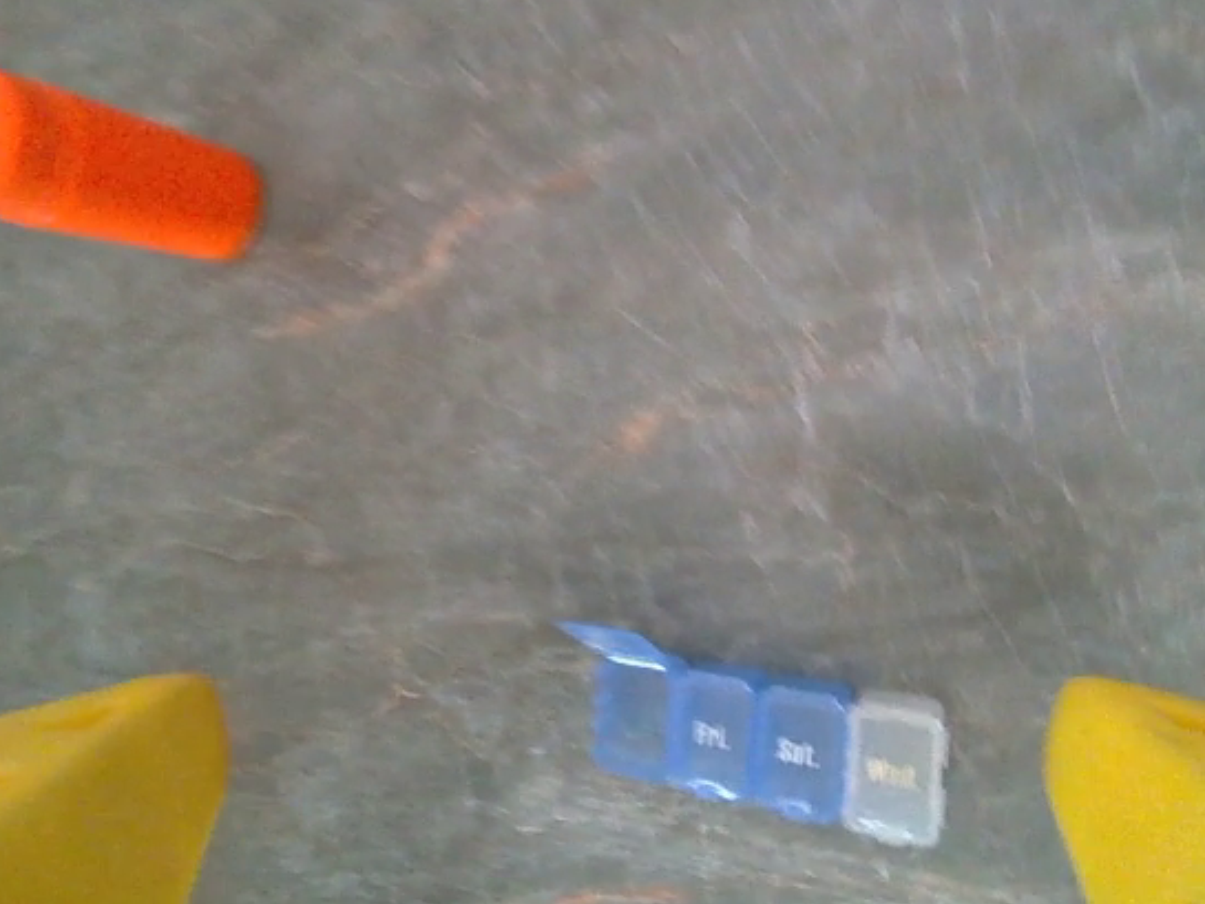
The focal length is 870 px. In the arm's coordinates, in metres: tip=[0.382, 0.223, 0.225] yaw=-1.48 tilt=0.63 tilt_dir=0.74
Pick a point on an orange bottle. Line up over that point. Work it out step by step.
Orange bottle: pixel (23, 151)
Where the gripper would land: (889, 520)
Gap right in the picture ≈ -0.269 m
Gap up in the picture ≈ 0.125 m
Picture right, in the arm's axes = (cos(yaw), sin(yaw)) = (cos(-1.48), sin(-1.48)) = (0.091, -0.996)
Picture up, in the arm's axes = (-sin(yaw), cos(yaw)) = (0.996, 0.091)
Move = gap right × picture right + gap up × picture up = -0.269 × (0.091, -0.996) + 0.125 × (0.996, 0.091) = (0.100, 0.279) m
New position = tip + move = (0.382, 0.223) + (0.100, 0.279) = (0.482, 0.502) m
Distance to move = √(0.100² + 0.279²) = 0.296 m
Already lined up (within 0.02 m)? 0.296 ≥ 0.02, so no
